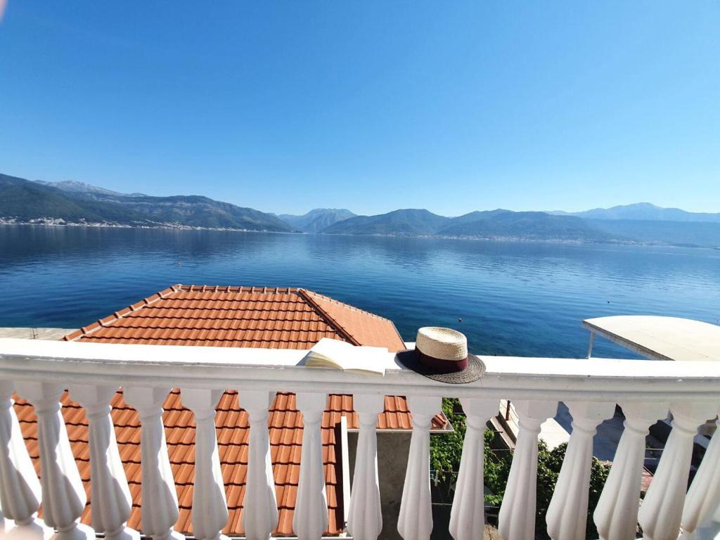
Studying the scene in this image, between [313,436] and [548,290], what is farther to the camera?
[548,290]

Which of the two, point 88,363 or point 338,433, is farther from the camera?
point 338,433

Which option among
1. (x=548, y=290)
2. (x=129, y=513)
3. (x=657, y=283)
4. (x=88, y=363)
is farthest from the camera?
(x=657, y=283)

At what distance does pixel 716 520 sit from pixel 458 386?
5.16 ft

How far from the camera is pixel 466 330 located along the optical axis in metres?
33.8

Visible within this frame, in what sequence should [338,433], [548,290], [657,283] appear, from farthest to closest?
[657,283], [548,290], [338,433]

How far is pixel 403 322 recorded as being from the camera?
115 ft

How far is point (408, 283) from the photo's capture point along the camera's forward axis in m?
57.3

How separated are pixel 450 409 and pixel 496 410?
9959mm

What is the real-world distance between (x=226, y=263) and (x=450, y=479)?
2910 inches

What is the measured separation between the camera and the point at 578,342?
108 ft

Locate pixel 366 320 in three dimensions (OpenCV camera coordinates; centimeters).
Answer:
(29, 221, 1321)

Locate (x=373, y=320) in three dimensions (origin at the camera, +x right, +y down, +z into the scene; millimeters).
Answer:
(599, 2348, 13836)

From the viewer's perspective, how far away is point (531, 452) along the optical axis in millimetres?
1394

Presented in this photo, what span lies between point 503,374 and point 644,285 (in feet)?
306

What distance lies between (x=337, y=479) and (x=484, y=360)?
4.28 metres

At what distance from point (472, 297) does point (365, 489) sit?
5112cm

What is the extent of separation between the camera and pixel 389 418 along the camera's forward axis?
18.3 ft

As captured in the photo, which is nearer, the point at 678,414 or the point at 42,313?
the point at 678,414

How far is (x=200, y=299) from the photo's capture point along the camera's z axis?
9.02 m

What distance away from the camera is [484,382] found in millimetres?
1276

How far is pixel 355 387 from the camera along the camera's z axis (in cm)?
129

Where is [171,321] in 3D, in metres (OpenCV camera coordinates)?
(-4.91, 1.34, 7.81)
